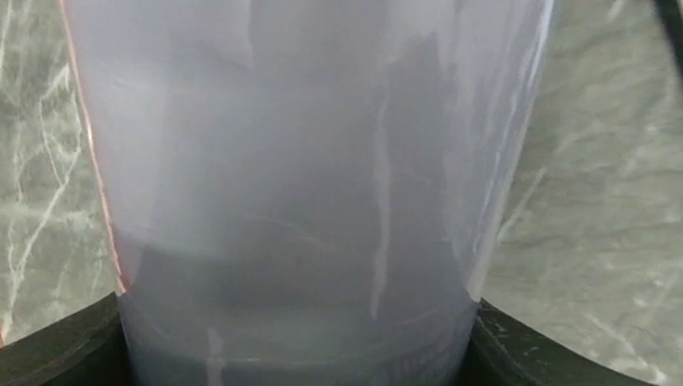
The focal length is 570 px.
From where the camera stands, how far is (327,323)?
0.068 m

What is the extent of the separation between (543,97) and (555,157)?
21 mm

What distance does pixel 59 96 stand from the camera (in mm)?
182

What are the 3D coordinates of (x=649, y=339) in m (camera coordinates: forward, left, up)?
(0.212, -0.116, -0.055)

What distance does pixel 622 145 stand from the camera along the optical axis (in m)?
0.185

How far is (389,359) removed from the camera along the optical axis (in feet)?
0.245

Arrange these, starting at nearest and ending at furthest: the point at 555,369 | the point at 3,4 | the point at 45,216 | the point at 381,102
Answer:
1. the point at 381,102
2. the point at 555,369
3. the point at 3,4
4. the point at 45,216

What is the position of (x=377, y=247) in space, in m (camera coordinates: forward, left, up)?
(0.065, -0.004, -0.006)

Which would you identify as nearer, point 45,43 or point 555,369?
point 555,369

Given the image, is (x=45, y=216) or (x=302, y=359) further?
(x=45, y=216)

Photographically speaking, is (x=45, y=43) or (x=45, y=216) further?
(x=45, y=216)

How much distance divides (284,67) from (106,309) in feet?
0.228

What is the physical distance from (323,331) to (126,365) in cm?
4.5

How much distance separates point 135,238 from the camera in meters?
0.069

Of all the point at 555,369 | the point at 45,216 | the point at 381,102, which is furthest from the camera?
the point at 45,216

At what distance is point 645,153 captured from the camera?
0.608 feet

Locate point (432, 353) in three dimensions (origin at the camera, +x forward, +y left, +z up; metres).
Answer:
(0.082, -0.013, -0.023)

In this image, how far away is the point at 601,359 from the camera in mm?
216

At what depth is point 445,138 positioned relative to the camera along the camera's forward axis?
0.061 metres

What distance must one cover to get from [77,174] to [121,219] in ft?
0.455

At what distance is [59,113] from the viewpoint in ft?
0.605

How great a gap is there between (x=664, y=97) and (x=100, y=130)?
0.569 feet

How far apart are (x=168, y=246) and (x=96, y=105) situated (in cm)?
1.8
